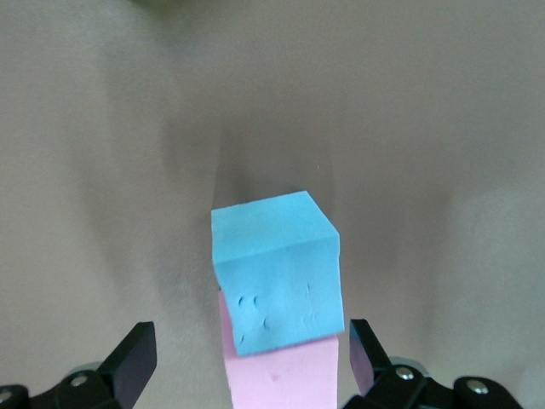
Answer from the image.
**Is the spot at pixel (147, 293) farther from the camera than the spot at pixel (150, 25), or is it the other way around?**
The spot at pixel (147, 293)

